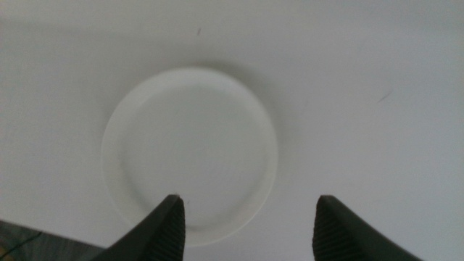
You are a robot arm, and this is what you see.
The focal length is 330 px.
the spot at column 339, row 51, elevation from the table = 0.0 cm
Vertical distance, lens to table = 34.6 cm
